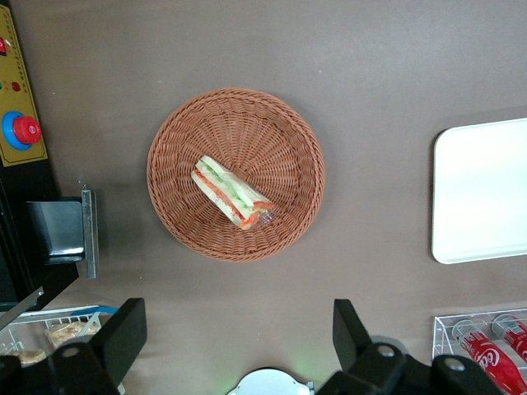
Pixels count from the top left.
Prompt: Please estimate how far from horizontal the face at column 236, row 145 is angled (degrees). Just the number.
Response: 4

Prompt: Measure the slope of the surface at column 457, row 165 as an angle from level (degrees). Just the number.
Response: 0

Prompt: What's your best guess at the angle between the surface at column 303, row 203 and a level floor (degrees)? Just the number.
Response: 63

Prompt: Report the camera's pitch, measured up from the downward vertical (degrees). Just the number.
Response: 17

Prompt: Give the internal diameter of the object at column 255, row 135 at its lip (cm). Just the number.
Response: 27.4

